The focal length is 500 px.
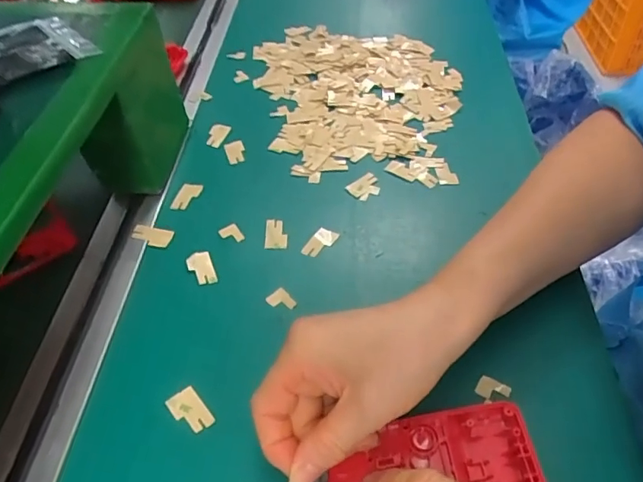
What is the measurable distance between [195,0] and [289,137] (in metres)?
0.311

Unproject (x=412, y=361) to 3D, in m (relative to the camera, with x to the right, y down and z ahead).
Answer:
(0.044, 0.057, 0.234)

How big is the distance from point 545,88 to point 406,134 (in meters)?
0.481

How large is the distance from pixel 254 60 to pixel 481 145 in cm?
25.3

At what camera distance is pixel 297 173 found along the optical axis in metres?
0.410

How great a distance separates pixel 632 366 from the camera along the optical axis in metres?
0.327

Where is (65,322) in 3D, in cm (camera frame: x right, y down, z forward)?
(-15.9, 5.1, 33.2)

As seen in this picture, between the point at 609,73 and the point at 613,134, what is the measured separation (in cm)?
163.7

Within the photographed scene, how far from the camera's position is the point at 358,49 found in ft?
1.732

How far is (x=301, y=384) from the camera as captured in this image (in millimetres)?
237

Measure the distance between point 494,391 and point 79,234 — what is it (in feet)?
0.987

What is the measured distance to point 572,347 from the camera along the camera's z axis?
0.949 feet

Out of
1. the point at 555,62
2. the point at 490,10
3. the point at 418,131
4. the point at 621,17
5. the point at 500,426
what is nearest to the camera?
the point at 500,426

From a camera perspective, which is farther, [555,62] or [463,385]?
[555,62]

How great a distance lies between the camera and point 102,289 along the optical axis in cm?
34.4

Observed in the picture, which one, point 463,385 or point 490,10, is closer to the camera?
point 463,385

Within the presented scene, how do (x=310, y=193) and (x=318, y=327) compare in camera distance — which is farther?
(x=310, y=193)

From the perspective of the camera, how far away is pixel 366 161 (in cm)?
41.7

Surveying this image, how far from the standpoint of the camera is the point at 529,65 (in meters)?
0.778

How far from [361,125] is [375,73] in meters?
0.083

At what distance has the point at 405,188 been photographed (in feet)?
1.302

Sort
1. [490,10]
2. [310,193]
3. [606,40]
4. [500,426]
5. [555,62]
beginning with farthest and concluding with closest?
[606,40] > [490,10] > [555,62] > [310,193] > [500,426]

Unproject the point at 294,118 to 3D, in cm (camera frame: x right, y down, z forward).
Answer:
(-2.3, -11.1, 45.9)
